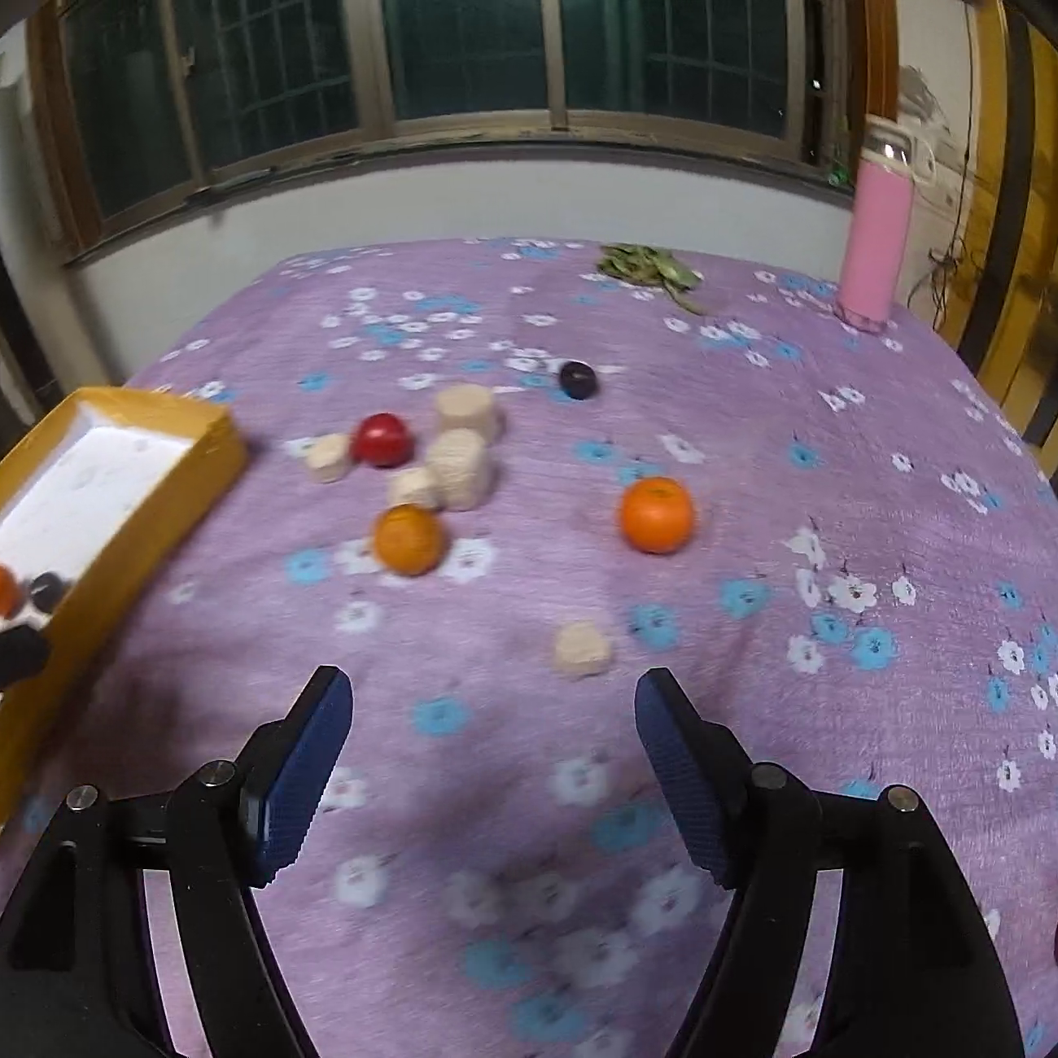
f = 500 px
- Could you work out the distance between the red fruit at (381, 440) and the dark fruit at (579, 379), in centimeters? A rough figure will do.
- 13 cm
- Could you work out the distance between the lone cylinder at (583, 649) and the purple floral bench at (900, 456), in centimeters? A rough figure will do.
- 28 cm
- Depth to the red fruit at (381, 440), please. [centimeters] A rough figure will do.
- 26 cm
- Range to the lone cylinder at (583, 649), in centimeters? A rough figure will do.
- 18 cm
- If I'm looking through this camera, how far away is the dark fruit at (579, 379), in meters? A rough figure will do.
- 0.29 m
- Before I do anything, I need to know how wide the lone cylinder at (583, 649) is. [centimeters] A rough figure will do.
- 2 cm
